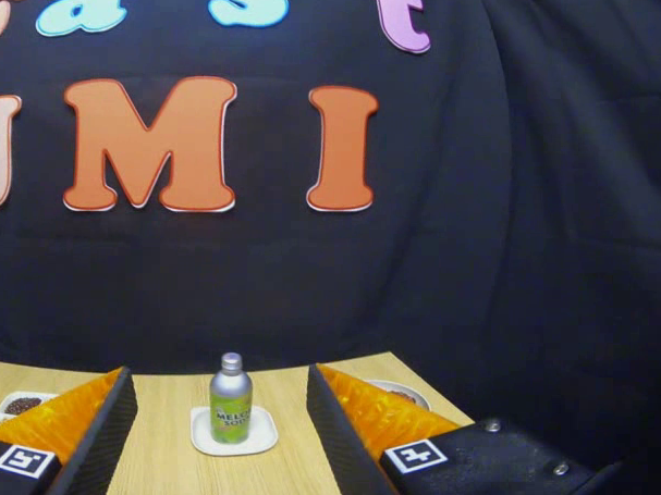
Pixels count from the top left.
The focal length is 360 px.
- est. distance the small white dish at (205,442) to pixel (518,152): 102.1 centimetres
- depth reading for pixel (444,369): 99.1 centimetres
- the small white dish at (205,442) observed depth: 45.6 centimetres
- front-most of pixel (237,436), pixel (518,152): pixel (237,436)
